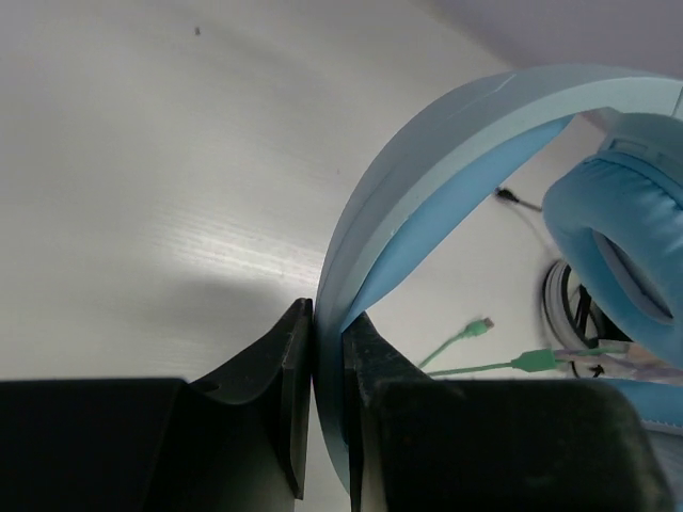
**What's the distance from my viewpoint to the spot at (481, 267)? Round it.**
From the look of it, the spot at (481, 267) is 19 in from the camera.

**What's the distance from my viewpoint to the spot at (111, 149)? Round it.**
From the look of it, the spot at (111, 149) is 11 in from the camera.

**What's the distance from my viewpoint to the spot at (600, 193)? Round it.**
From the look of it, the spot at (600, 193) is 6 in from the camera.

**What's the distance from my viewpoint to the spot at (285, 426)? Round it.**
From the look of it, the spot at (285, 426) is 3 in from the camera.

